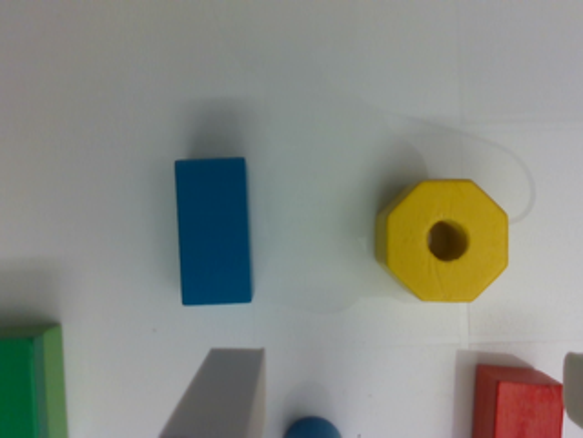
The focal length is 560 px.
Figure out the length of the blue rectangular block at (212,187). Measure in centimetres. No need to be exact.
My estimate is 6 centimeters.
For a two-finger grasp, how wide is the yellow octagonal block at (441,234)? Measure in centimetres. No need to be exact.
The yellow octagonal block at (441,234): about 5 centimeters.
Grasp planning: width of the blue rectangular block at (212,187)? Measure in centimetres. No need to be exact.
That'd be about 3 centimeters.
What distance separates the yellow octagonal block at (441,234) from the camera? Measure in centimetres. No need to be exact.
I'd say 25 centimeters.
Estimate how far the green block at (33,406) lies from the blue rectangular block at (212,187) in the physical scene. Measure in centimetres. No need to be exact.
Approximately 11 centimeters.
